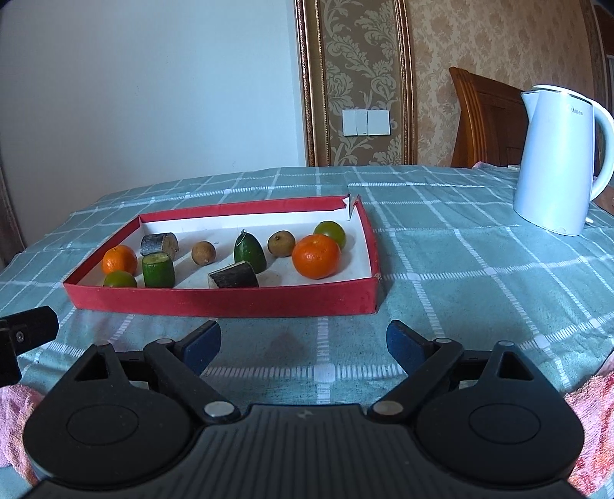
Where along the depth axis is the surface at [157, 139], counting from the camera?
Seen from the camera, the surface at [157, 139] lies at a depth of 814 millimetres.
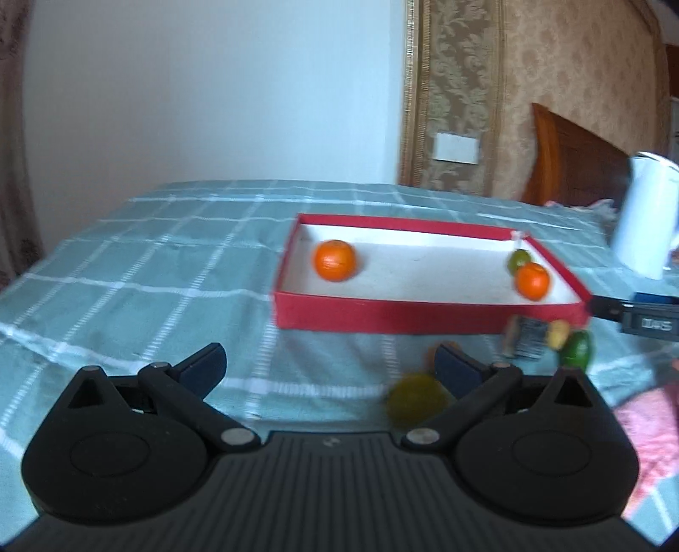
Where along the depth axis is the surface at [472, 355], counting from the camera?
Seen from the camera, the surface at [472, 355] lies at a depth of 221 millimetres.
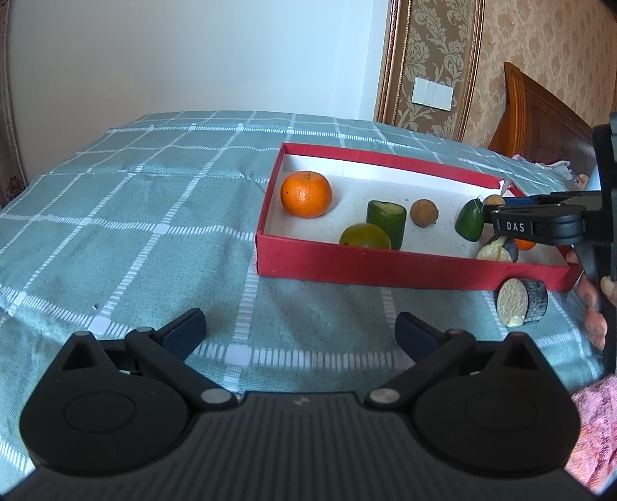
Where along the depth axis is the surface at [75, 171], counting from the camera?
Seen from the camera, the surface at [75, 171] lies at a depth of 305 millimetres.
